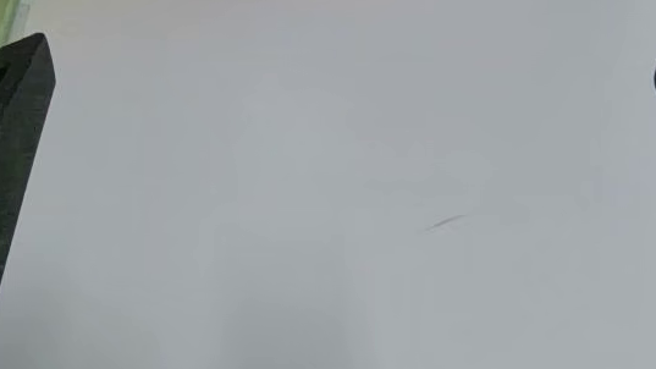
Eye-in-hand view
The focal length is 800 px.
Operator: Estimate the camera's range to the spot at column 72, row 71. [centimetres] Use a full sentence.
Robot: The spot at column 72, row 71 has a depth from the camera of 36.1 cm.
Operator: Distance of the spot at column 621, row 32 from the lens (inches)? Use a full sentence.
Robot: Measured from the camera, the spot at column 621, row 32 is 16.4 in away.
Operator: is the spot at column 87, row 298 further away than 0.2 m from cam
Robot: Yes
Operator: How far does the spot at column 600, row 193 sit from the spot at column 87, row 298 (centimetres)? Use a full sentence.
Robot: The direct distance between the spot at column 87, row 298 and the spot at column 600, row 193 works out to 22.0 cm.
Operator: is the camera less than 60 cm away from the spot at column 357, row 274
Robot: Yes
